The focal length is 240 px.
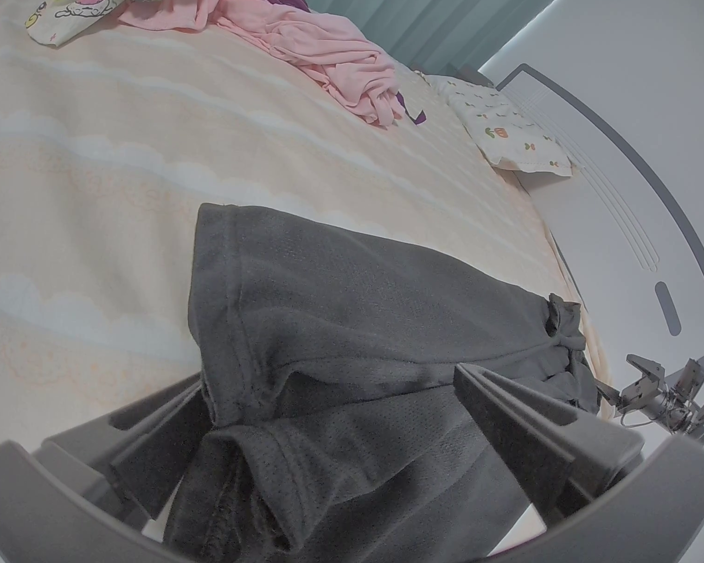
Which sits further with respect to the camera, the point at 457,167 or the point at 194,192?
the point at 457,167

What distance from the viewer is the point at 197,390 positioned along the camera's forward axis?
0.069 meters

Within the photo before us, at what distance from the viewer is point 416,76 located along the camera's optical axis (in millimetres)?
793

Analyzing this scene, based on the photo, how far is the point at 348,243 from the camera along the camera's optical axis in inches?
4.87

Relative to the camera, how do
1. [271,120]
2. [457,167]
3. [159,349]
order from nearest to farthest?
[159,349]
[271,120]
[457,167]

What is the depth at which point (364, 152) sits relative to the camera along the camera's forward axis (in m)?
0.201

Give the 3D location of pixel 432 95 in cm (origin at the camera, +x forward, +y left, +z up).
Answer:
(68.4, -29.6, 65.6)

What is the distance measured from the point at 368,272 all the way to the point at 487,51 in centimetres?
179.7

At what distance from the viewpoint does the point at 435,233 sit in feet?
0.693

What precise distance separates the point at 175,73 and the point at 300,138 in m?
0.113

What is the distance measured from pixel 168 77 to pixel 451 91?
1033 millimetres

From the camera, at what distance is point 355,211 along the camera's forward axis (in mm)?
157

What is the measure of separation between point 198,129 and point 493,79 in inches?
63.77

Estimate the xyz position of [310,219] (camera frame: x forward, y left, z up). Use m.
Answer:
(0.119, 0.022, 0.031)

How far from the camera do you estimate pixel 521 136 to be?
1.984 ft

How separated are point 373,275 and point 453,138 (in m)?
0.545

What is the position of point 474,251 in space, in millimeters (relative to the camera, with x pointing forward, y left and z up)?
(249, -135, 31)

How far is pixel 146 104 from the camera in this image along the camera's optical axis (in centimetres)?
9.0

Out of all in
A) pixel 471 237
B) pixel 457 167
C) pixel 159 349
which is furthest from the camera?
pixel 457 167

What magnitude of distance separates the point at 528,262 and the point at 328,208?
0.422m

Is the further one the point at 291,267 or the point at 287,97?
the point at 287,97

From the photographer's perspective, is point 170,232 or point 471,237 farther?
point 471,237

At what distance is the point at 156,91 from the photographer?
96 mm
